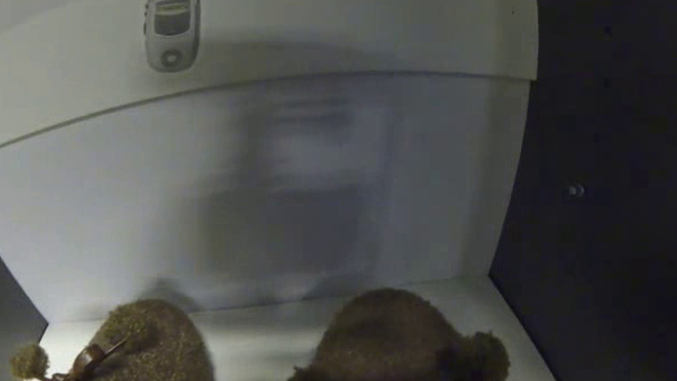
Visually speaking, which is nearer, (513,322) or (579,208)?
(579,208)

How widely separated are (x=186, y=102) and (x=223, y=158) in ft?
0.121

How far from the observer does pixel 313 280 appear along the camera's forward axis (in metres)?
0.224

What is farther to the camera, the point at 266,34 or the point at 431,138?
the point at 431,138

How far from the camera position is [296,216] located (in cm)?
19.9

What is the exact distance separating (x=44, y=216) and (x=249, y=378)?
162 mm

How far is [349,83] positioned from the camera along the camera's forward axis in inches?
6.62

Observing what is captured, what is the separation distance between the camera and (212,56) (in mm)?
151

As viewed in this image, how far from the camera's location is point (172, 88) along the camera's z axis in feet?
0.506

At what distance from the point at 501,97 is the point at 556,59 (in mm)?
41

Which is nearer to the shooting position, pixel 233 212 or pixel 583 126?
pixel 583 126

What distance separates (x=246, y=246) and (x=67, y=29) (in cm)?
16.9

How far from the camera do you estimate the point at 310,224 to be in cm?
20.3

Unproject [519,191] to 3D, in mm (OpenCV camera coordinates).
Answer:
(107, -4, 204)

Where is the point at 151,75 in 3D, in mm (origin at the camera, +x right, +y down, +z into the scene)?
(-81, -65, 149)

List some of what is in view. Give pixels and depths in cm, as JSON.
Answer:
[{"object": "small phone", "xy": [173, 23], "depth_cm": 13.9}]

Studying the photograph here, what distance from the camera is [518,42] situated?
0.542ft

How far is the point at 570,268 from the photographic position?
0.537 ft
